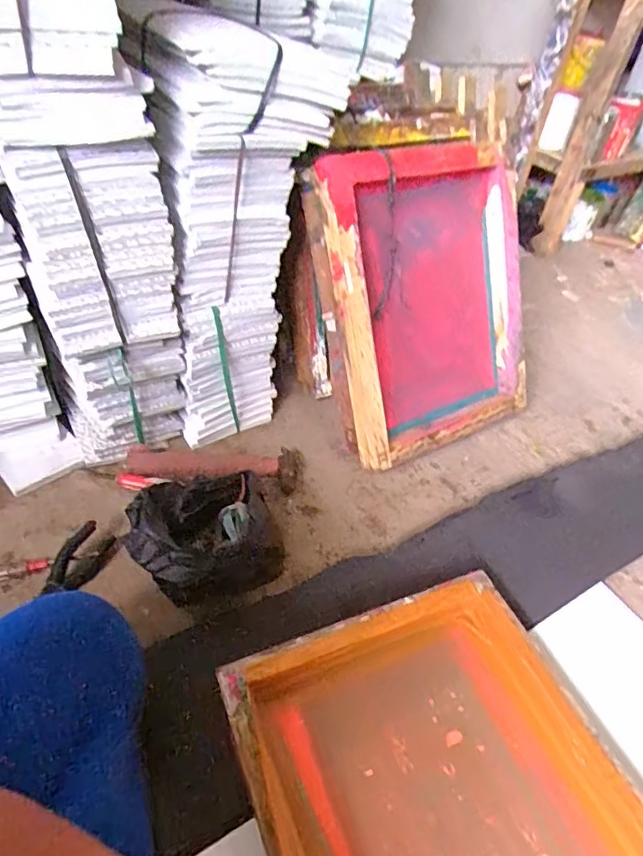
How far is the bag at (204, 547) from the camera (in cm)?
70.8
